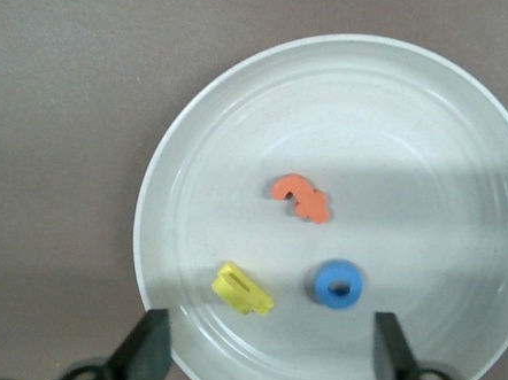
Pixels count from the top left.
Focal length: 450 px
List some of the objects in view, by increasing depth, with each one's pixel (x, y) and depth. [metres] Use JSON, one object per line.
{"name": "yellow plastic piece", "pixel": [231, 284], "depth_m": 0.226}
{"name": "orange foam piece", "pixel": [310, 202], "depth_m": 0.226}
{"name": "blue ring", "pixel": [338, 284], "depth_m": 0.235}

